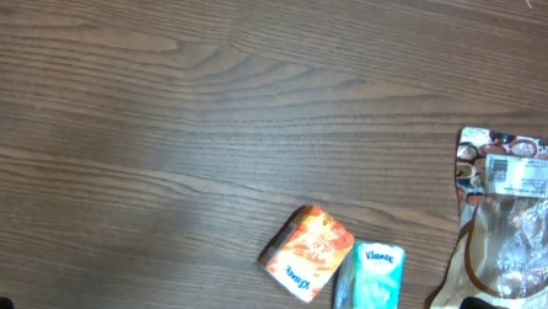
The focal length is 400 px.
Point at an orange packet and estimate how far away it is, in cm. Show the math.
Location: (307, 251)
Opposite edges: (282, 283), (334, 220)
Span in pixels = sqrt((334 - 282)^2 + (283 - 220)^2) = 82 px
Real span: about 7.3 cm
Distance from the camera = focal length * real span / span in pixels = 400 * 7.3 / 82 = 35.6 cm
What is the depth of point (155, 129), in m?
0.366
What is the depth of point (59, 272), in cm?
35.4
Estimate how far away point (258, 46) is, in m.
0.380
